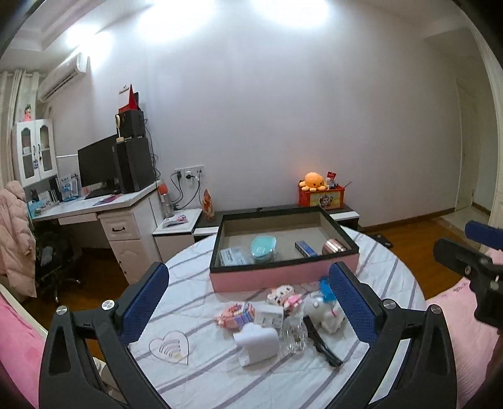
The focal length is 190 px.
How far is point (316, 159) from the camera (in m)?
1.469
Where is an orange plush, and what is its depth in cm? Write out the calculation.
Location: (313, 182)
Edge pixels: (300, 182), (324, 182)
Size in pixels = 324 - 300 = 24 px
Physical size ≈ 17.7 cm
Distance from the camera = focal length · physical size / size in pixels = 190 · 17.7 / 24 = 140.1 cm
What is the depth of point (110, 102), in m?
1.232
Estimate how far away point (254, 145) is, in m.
1.424
